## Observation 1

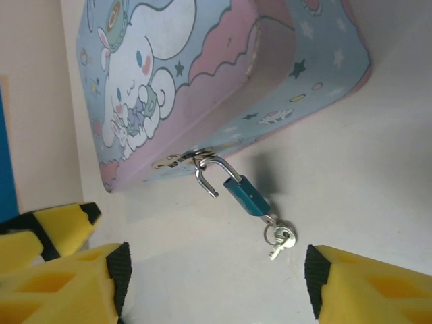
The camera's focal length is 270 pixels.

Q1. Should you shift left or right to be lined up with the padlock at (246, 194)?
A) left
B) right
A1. B

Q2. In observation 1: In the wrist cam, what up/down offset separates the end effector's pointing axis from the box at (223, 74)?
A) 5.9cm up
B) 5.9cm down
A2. A

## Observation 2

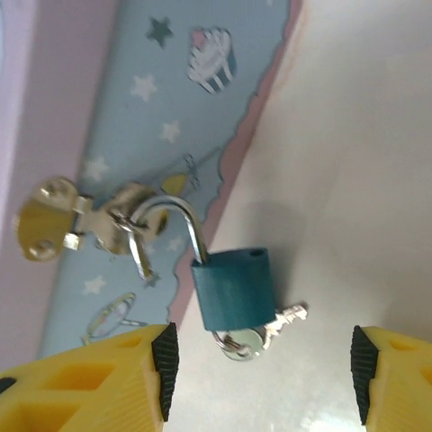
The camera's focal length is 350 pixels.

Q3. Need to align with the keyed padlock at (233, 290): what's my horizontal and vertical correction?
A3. 1.0cm left; 0.4cm up

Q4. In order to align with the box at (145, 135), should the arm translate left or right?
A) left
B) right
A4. A

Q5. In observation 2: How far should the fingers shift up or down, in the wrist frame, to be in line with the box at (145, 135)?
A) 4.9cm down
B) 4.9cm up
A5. B

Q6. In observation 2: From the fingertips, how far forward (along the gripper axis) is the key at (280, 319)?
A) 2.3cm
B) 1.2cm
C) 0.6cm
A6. A

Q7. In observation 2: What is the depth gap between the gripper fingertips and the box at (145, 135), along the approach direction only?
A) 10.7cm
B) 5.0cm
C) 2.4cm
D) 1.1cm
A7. C

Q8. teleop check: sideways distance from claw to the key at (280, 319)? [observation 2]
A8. 0.5cm right

